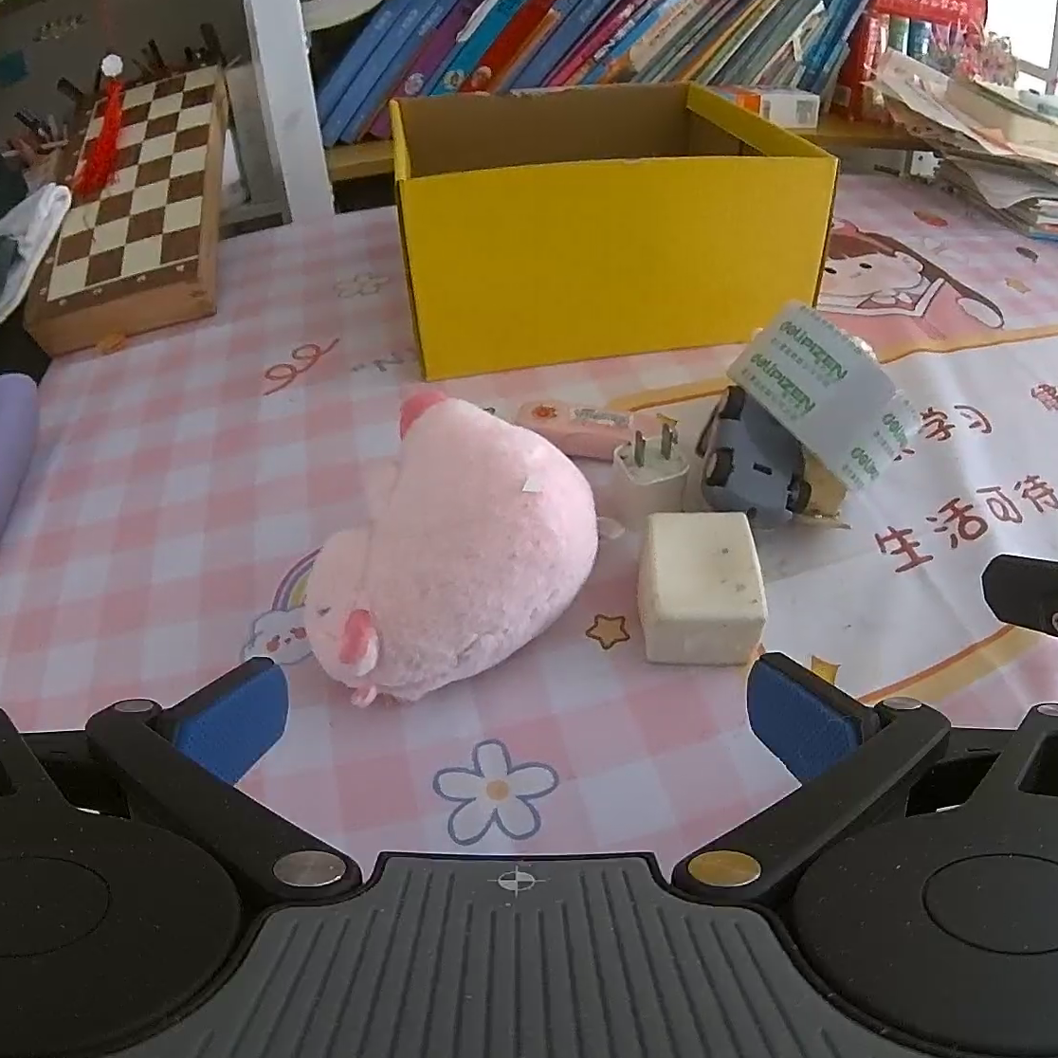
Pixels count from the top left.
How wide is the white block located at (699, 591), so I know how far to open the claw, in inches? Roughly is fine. roughly 2in
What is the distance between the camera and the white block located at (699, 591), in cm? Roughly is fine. roughly 24cm
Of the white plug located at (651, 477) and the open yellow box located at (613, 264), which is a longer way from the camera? the open yellow box
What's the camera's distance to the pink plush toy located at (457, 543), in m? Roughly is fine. roughly 0.22m
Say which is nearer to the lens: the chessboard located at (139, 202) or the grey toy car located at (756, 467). the grey toy car
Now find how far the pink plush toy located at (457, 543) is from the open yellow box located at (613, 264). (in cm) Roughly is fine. roughly 21cm
